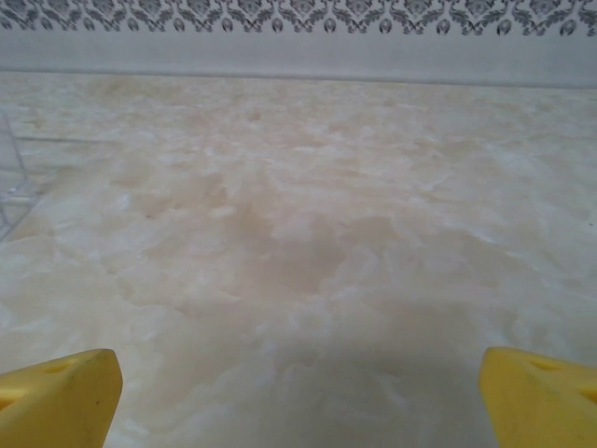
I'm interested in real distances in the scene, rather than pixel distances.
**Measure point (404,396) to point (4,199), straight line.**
I'd say 0.321 metres.

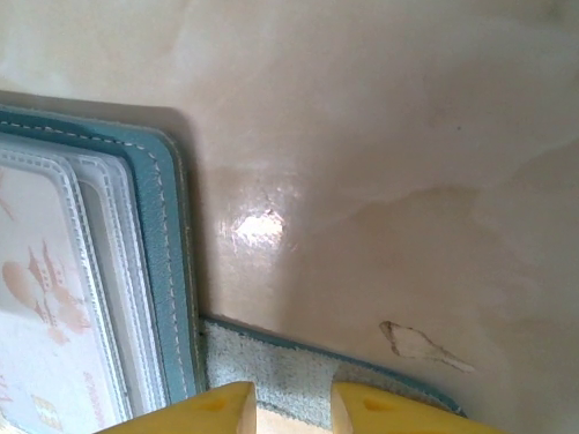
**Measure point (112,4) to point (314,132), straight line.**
I'd say 0.039 metres.

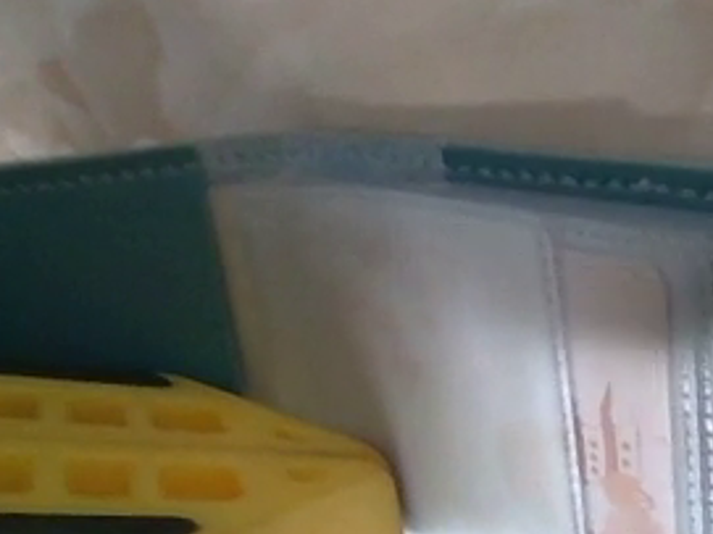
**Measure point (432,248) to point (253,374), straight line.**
I'd say 0.045 metres.

